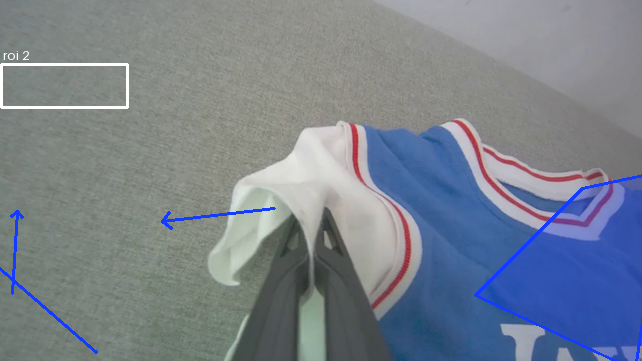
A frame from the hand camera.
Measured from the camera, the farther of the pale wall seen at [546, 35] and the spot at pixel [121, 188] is the pale wall seen at [546, 35].
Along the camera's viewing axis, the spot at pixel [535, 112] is 254 millimetres out.
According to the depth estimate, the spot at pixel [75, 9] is 162 millimetres from the camera.
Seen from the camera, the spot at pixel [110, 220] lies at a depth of 124 millimetres.
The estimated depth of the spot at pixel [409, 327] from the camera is 130 millimetres.
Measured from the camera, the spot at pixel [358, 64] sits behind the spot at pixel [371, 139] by 48 millimetres.
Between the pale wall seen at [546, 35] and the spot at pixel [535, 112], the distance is 253 millimetres.
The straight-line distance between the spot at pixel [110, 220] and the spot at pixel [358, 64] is 188 millimetres.
